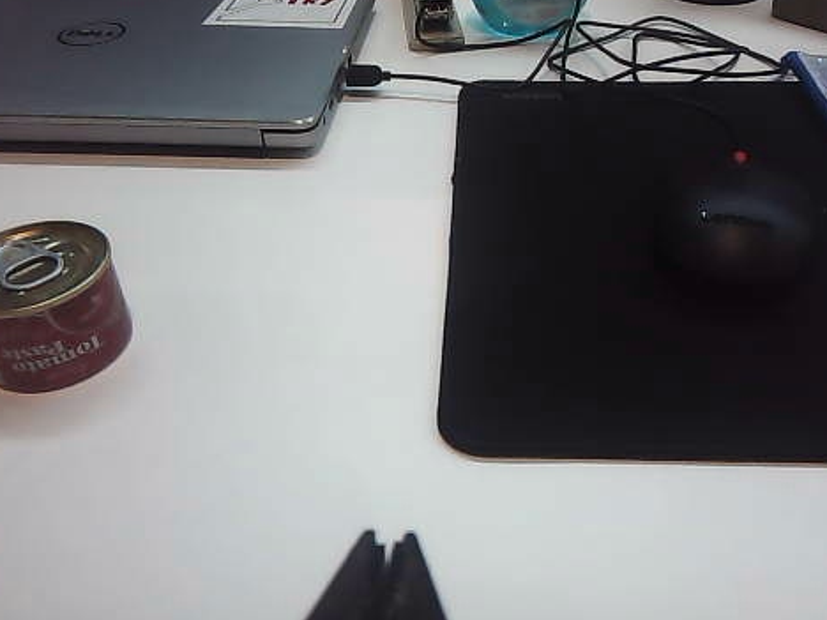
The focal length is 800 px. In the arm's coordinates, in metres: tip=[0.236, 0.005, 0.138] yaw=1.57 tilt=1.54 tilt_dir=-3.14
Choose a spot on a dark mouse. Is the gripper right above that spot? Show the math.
Dark mouse: pixel (739, 226)
Where the gripper would land: below the picture
Offset right in the picture ≈ 0.112 m
Offset up in the picture ≈ 0.213 m
Picture right, in the arm's axes = (cos(yaw), sin(yaw)) = (cos(1.57), sin(1.57)) = (0.001, 1.000)
Picture up, in the arm's axes = (-sin(yaw), cos(yaw)) = (-1.000, 0.001)
Move = offset right × picture right + offset up × picture up = 0.112 × (0.001, 1.000) + 0.213 × (-1.000, 0.001) = (-0.213, 0.112) m
New position = tip + move = (0.236, 0.005) + (-0.213, 0.112) = (0.023, 0.117) m
Distance to move = √((-0.213)² + 0.112²) = 0.241 m
Lined up (within 0.02 m)? 0.241 ≥ 0.02, so no
